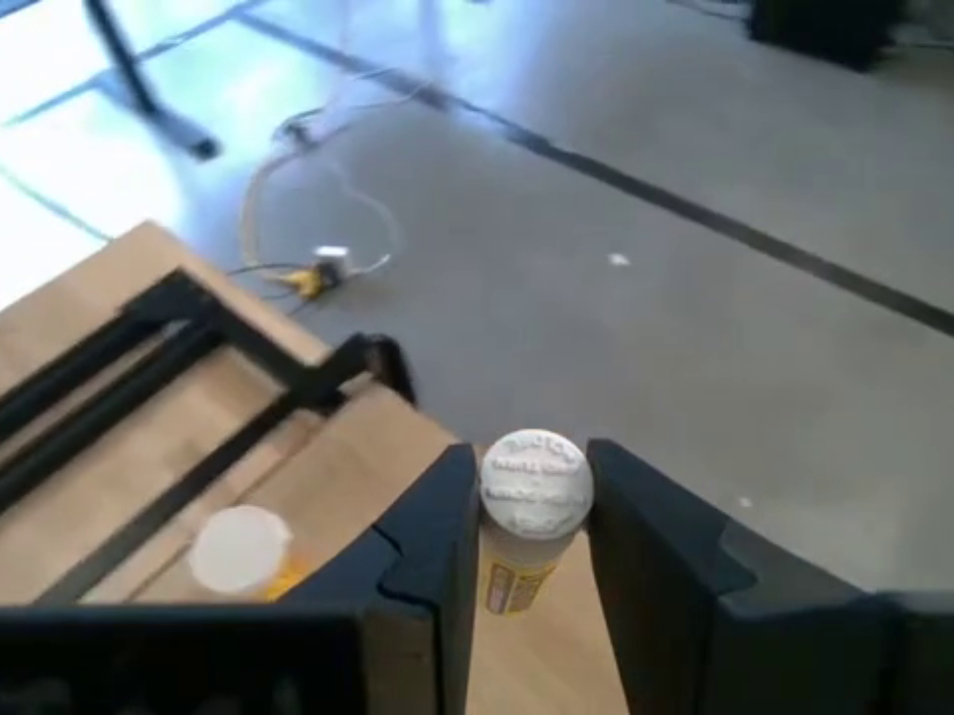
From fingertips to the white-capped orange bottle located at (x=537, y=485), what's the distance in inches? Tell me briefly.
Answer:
Measured from the fingertips, the white-capped orange bottle located at (x=537, y=485) is 0.6in away.
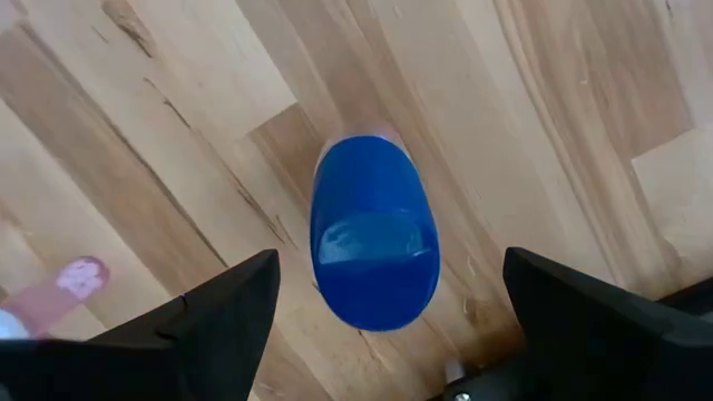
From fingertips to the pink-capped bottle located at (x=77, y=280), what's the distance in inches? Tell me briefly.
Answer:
Measured from the fingertips, the pink-capped bottle located at (x=77, y=280) is 8.8in away.
